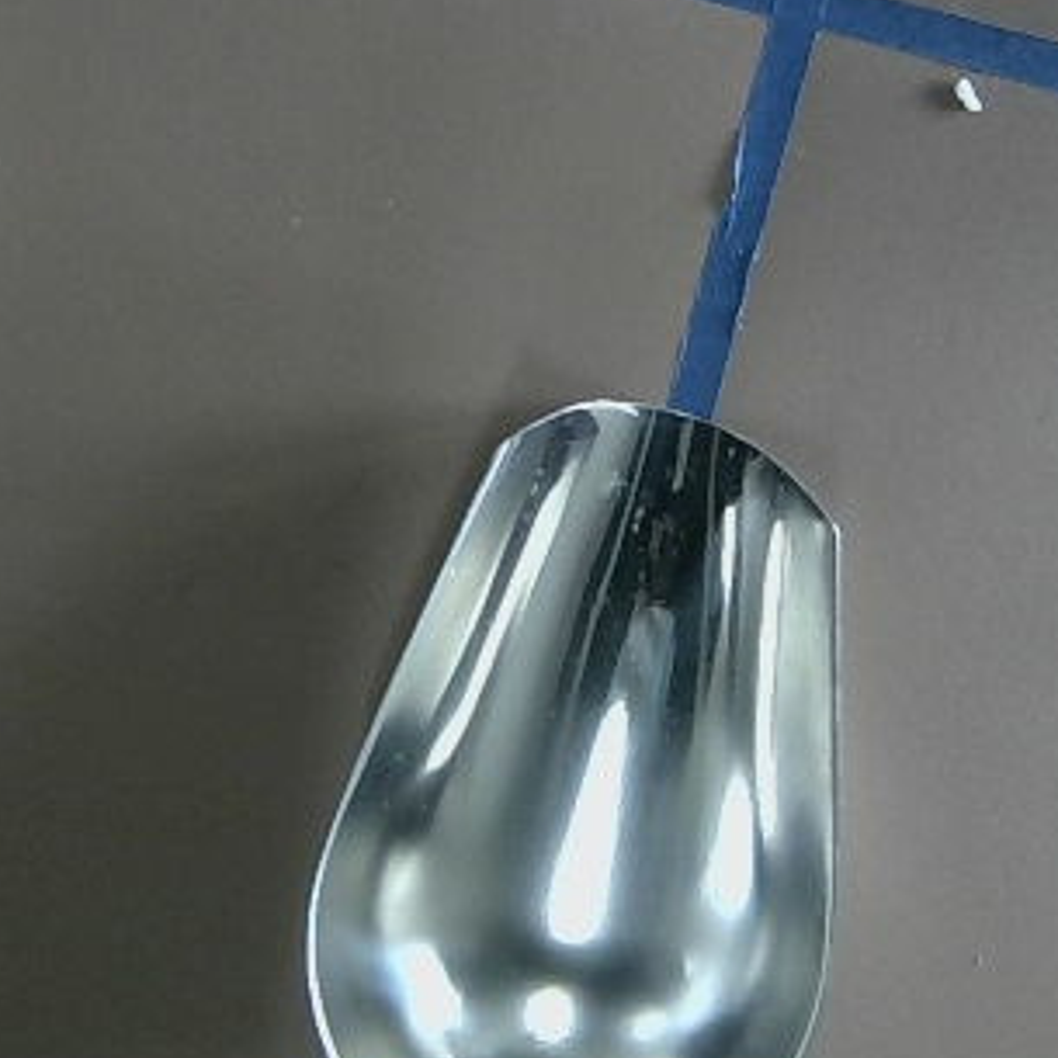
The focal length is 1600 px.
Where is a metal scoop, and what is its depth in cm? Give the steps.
Location: (574, 879)
Endpoints: (348, 783), (834, 783)
Span in the image = 834 - 348 = 486 px
Real span ~ 9.8 cm
Distance = focal length * real span / span in the image = 1600 * 9.8 / 486 = 32.3 cm
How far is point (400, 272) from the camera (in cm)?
33.6
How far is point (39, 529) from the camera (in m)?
0.337
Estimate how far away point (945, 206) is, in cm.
33.7
